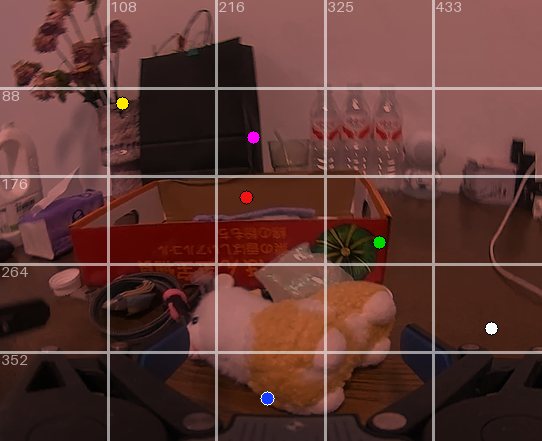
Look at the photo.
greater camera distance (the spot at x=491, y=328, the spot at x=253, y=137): spot at x=253, y=137
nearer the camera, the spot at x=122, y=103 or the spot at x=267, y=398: spot at x=267, y=398
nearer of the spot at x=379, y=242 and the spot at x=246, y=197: spot at x=379, y=242
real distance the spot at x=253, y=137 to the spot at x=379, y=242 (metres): 0.442
